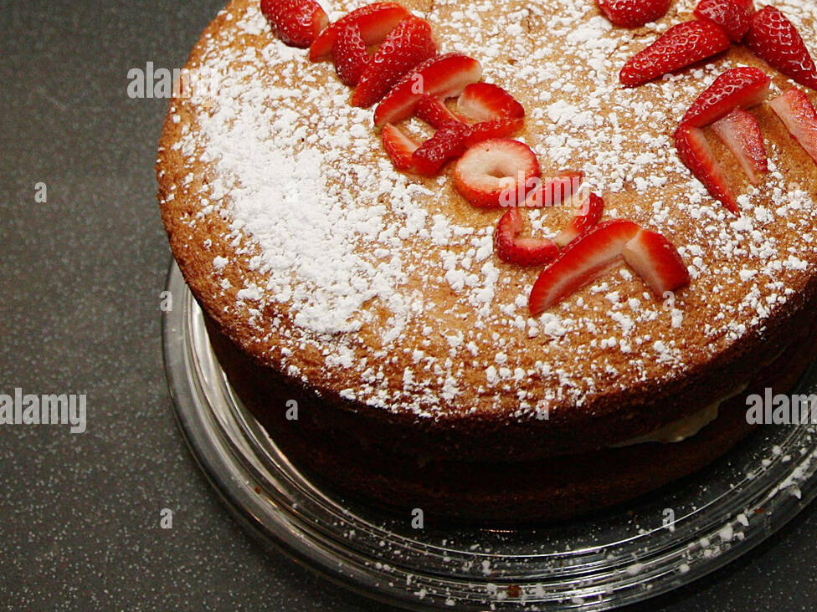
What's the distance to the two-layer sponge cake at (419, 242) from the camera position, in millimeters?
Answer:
about 583 mm
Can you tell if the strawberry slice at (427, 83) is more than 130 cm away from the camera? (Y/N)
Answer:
N
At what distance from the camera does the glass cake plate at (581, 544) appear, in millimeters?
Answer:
about 605 mm
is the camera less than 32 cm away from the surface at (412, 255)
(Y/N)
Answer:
N
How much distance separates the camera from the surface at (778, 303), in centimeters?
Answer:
about 57.5 cm
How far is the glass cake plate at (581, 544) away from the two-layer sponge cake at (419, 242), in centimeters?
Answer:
about 12.4 cm
